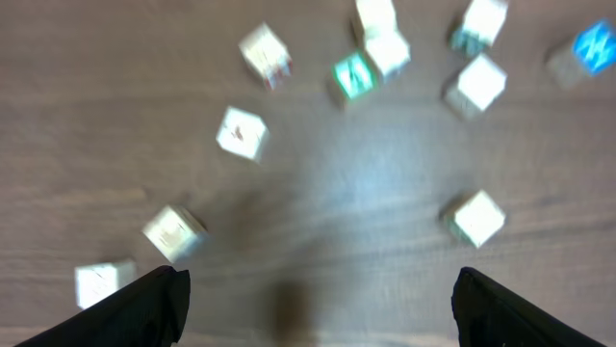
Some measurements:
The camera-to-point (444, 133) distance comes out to 28 cm.
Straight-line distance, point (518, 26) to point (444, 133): 12 cm.
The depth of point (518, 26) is 29 cm.
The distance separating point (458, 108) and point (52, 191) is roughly 37 cm.
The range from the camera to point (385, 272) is 27 cm.
